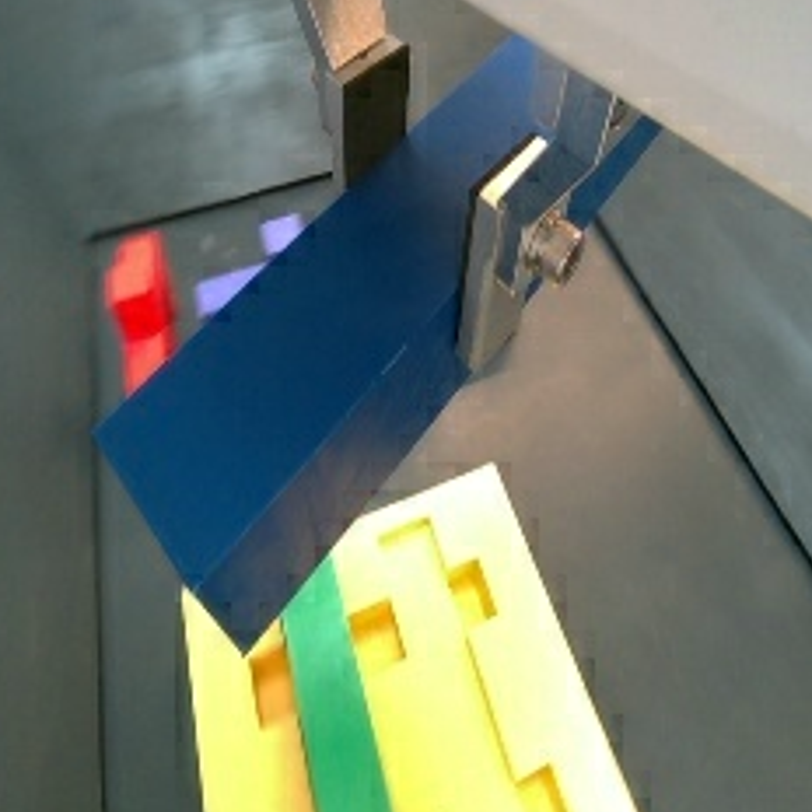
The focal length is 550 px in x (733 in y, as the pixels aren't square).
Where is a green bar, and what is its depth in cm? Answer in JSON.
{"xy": [341, 747], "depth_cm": 29.5}
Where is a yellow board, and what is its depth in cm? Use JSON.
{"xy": [481, 708], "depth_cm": 33.5}
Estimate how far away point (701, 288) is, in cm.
52.9
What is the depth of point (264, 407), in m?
0.123
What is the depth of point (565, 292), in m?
0.564
